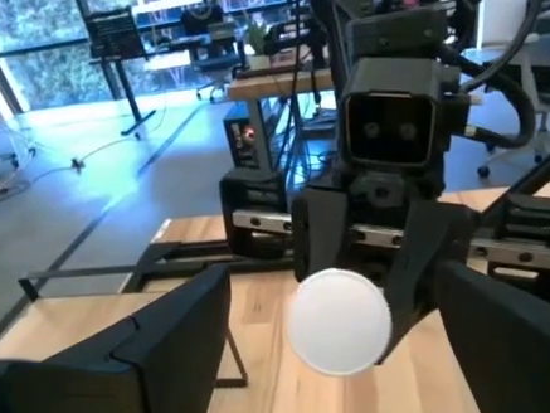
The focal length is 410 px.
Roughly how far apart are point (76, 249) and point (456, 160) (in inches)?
92.09

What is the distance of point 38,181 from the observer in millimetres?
3496

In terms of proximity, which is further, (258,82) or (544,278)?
(258,82)

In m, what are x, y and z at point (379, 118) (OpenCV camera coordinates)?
(0.052, -0.044, 0.201)

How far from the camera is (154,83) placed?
14.201 feet

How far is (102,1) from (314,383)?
447.9 cm

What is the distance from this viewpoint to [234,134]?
2601mm

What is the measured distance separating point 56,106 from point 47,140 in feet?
1.854

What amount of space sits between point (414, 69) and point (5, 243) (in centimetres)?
305.7

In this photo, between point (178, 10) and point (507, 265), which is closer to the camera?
point (507, 265)

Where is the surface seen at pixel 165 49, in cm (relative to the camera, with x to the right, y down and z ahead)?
(-99.6, -143.3, 378.1)

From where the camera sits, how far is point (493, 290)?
83 millimetres

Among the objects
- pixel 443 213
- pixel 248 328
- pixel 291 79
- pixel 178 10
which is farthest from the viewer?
pixel 178 10

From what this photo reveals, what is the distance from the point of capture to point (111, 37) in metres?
3.781

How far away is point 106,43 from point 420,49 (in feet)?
13.682

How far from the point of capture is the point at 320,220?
0.202 metres

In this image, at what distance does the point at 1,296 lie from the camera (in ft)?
7.037

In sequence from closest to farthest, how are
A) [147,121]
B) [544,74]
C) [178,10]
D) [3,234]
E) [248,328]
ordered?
[248,328] → [544,74] → [3,234] → [178,10] → [147,121]

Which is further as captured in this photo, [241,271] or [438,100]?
[241,271]

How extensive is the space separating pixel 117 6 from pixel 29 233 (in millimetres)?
2326

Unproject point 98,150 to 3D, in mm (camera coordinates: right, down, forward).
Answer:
(-1661, -529, 3934)

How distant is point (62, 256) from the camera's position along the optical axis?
93.58 inches

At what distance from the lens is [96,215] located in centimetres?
275.4
